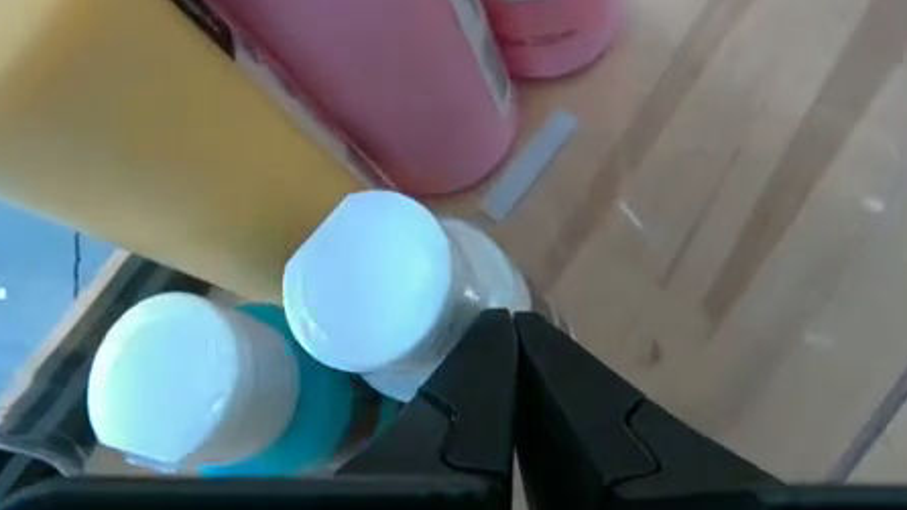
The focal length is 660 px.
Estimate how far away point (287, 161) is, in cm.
13.4
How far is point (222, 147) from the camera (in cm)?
11.4
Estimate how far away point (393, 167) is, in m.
0.19
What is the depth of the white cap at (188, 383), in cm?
10.4
